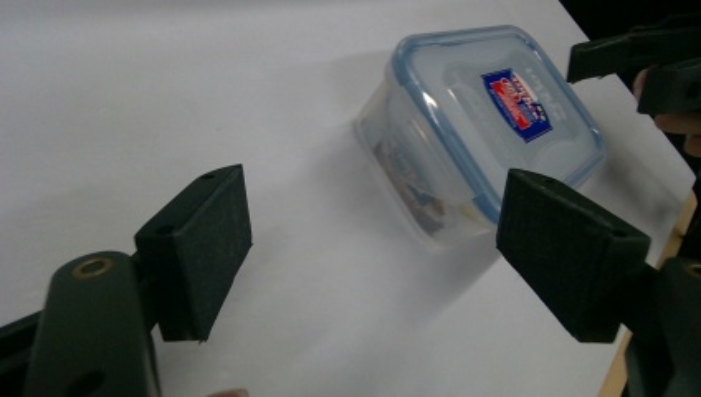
Camera-to-surface at <152, 53> range?
14.9 cm

Find the depth of the box at <483, 138>.
14.5 cm

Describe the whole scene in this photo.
A clear food container with a blue-rimmed lid and a red and blue label sits on a white surface, with some small items visible inside it. Dark gripper jaws frame the view at the lower left and right. Part of another dark tool and someone's fingers can be seen at the upper right.

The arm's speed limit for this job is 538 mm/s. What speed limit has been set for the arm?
The arm's speed limit is 538 mm/s.

Please verify whether the lens is less than 9 cm from the surface at <501, 40>.
nope

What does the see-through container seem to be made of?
It seems to be made of clear plastic.

What's the range from the camera to the surface at <448, 351>?
15.6 cm

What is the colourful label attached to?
The lid of the container

